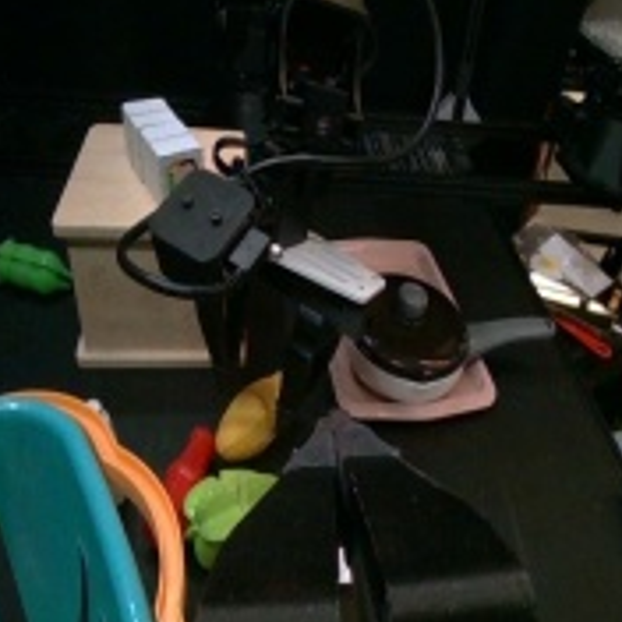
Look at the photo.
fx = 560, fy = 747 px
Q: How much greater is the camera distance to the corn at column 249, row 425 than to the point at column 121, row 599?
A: approx. 19.4 centimeters
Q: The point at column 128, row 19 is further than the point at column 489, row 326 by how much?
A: approx. 28.3 centimeters
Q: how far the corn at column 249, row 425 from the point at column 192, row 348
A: approx. 10.3 centimeters
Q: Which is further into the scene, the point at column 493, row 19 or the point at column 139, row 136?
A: the point at column 493, row 19
